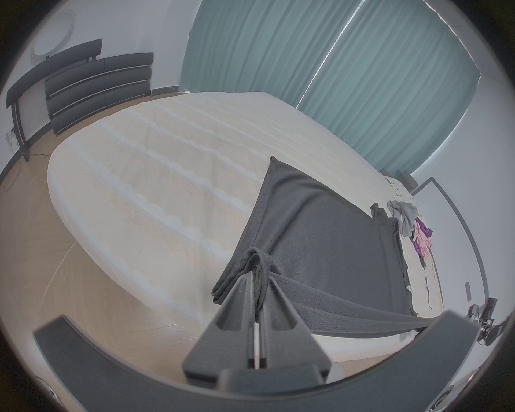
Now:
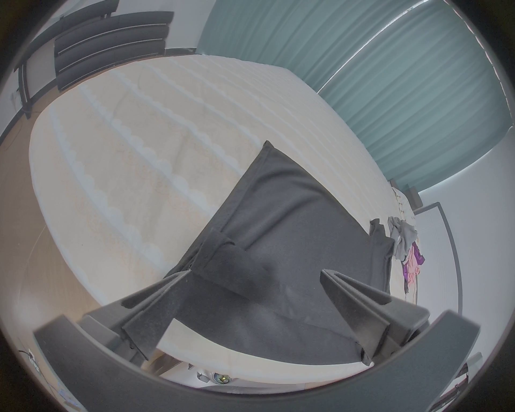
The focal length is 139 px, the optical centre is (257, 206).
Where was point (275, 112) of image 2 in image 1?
[270, 133]
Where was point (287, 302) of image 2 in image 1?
[321, 272]
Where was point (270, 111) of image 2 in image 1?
[266, 133]
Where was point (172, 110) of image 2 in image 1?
[195, 141]
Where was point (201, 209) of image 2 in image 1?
[241, 210]
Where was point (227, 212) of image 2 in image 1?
[260, 209]
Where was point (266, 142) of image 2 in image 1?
[271, 157]
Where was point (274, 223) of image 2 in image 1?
[295, 214]
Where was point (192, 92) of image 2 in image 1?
[203, 126]
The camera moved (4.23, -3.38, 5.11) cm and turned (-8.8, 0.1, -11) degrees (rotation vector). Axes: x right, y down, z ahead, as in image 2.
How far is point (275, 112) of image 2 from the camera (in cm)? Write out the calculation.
Match in image 1: (270, 133)
Lens distortion: too large to triangulate
Depth by eye ≈ 33.0 cm
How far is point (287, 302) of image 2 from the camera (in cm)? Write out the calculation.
Match in image 1: (321, 272)
Lens distortion: too large to triangulate
Depth by eye ≈ 15.4 cm
